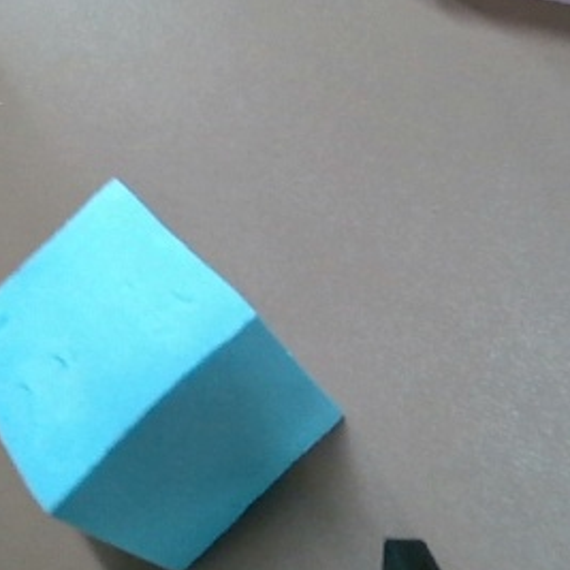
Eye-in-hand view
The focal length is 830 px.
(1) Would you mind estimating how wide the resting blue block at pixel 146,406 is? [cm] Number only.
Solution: 8.3
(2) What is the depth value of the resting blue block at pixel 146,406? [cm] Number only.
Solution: 17.1
